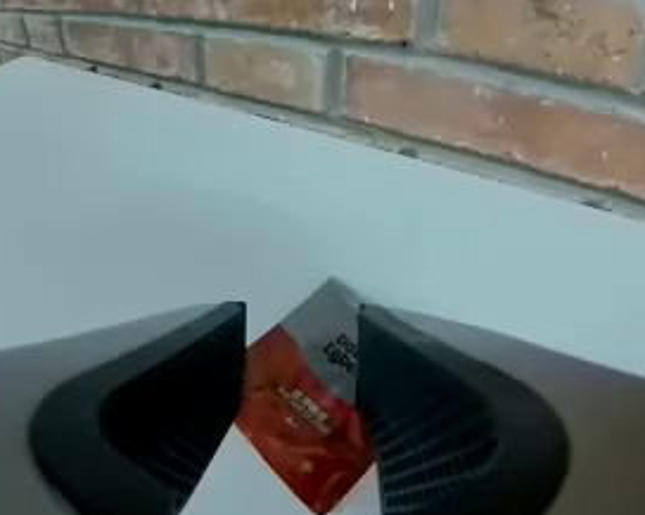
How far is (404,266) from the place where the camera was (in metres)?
0.17

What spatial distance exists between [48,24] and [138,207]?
362 mm

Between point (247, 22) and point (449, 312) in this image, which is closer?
point (449, 312)

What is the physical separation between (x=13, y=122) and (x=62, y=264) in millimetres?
214

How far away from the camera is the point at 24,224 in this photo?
173 mm

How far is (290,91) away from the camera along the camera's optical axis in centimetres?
23.0

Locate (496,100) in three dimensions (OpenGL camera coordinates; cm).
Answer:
(9.9, 8.2, -17.4)

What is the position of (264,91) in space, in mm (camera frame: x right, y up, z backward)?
(-43, 121, -240)

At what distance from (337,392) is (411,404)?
0.190 feet

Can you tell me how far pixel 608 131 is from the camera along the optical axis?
15.6 cm

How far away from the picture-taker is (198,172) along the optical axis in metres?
0.21

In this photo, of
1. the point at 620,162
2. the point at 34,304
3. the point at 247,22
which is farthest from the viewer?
the point at 247,22

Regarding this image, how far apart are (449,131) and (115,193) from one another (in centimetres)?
20.8

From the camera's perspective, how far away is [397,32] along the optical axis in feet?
0.56

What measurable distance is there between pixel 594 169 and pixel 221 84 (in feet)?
0.88

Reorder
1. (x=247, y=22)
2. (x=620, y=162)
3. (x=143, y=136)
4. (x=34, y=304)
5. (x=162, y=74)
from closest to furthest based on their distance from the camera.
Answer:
(x=34, y=304) → (x=620, y=162) → (x=247, y=22) → (x=143, y=136) → (x=162, y=74)

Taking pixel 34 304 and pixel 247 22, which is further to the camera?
pixel 247 22

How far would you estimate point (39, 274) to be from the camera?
154 millimetres

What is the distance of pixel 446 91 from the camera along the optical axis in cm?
18.3

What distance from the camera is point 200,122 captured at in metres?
0.25

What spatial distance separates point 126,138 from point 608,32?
30.9cm

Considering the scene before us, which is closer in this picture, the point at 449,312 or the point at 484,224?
the point at 449,312

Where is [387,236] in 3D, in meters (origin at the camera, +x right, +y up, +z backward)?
(0.033, 0.010, -0.180)
